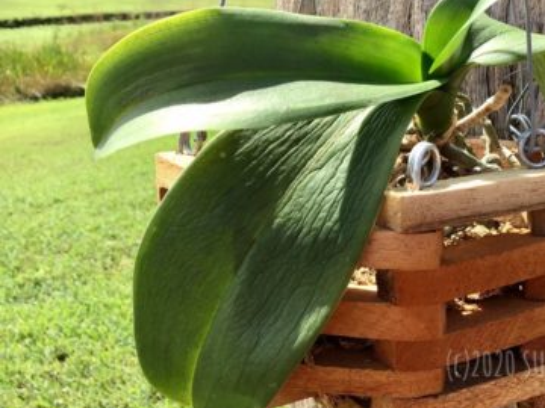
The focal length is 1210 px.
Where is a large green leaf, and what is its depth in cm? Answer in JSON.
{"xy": [244, 74], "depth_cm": 61.4}
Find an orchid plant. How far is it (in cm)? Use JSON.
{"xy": [323, 173], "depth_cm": 60.9}
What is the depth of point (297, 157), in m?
0.618
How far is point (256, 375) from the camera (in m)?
0.587
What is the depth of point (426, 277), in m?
0.608
